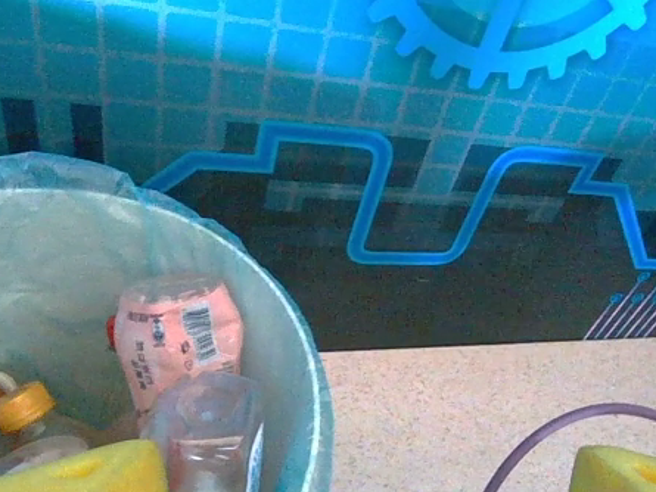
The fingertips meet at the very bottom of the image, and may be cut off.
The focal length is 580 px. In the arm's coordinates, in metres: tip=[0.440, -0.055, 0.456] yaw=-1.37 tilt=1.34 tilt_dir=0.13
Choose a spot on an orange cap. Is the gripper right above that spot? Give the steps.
Orange cap: pixel (15, 411)
Where the gripper would land: below the picture
Offset right in the picture ≈ -0.139 m
Offset up in the picture ≈ 0.135 m
Picture right, in the arm's axes = (cos(yaw), sin(yaw)) = (cos(-1.37), sin(-1.37)) = (0.199, -0.980)
Picture up, in the arm's axes = (-sin(yaw), cos(yaw)) = (0.980, 0.199)
Move = offset right × picture right + offset up × picture up = -0.139 × (0.199, -0.980) + 0.135 × (0.980, 0.199) = (0.105, 0.163) m
Target = tip + move = (0.440, -0.055) + (0.105, 0.163) = (0.545, 0.108) m
Length of the move = √(0.105² + 0.163²) = 0.194 m
Lined up (within 0.02 m)? 0.194 ≥ 0.02, so no
